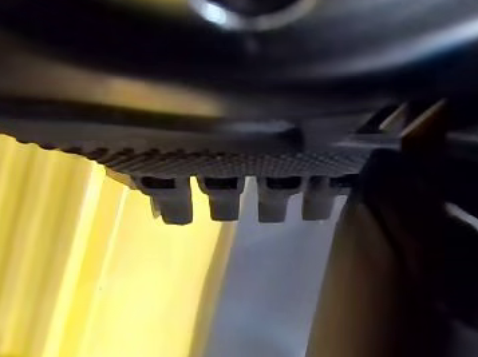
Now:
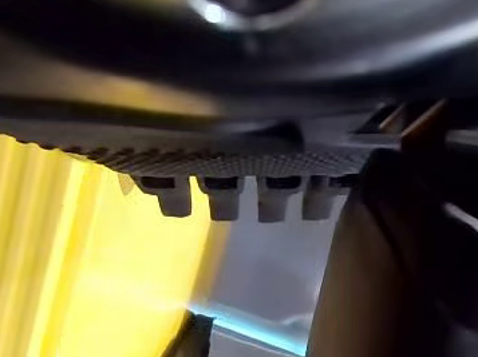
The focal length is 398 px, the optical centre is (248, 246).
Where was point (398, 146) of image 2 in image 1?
on the gripper
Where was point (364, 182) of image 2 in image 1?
on the gripper
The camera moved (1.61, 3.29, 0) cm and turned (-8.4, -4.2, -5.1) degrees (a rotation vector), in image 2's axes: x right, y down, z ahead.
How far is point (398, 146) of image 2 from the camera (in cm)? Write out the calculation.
In image 1: it moves with the camera, so can't triangulate
Estimated depth ≈ 6.2 cm
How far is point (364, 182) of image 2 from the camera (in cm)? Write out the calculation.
In image 1: it moves with the camera, so can't triangulate
Estimated depth ≈ 6.5 cm
